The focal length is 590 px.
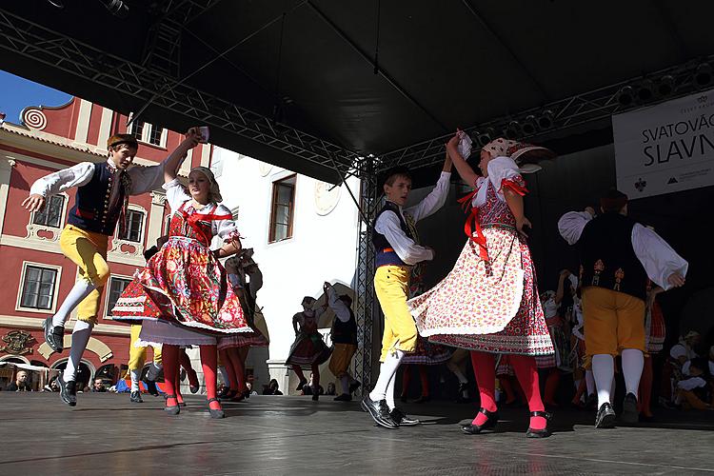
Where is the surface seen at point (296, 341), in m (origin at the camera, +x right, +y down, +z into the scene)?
(-0.82, 1.40, 7.96)

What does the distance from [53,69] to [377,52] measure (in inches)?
125

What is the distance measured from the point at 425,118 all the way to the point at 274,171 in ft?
24.4

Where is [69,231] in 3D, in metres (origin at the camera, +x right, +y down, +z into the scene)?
(-1.90, -0.04, 3.89)

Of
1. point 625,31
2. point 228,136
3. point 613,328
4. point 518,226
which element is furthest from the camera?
point 228,136

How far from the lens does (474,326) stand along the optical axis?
2.94 meters

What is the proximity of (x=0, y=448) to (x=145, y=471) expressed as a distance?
0.71 meters

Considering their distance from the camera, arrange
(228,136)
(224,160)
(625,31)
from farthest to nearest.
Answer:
(224,160)
(228,136)
(625,31)

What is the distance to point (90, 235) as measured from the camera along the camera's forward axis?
13.0 ft

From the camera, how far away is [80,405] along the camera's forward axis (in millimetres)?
4340

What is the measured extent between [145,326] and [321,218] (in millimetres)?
8446

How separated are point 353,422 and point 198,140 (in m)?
2.04

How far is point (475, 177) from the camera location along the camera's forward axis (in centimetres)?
338

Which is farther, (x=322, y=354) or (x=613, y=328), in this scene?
(x=322, y=354)

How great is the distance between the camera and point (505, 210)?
124 inches

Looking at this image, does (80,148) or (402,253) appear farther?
(80,148)

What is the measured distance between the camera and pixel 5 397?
16.9 ft

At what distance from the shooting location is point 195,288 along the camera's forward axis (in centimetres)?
360

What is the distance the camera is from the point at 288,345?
41.2 feet

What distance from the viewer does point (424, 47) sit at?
612 cm

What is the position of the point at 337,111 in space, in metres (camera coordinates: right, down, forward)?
(-0.24, -1.55, 7.22)

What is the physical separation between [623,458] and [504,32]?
15.3 feet

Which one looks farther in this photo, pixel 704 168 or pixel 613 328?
pixel 704 168
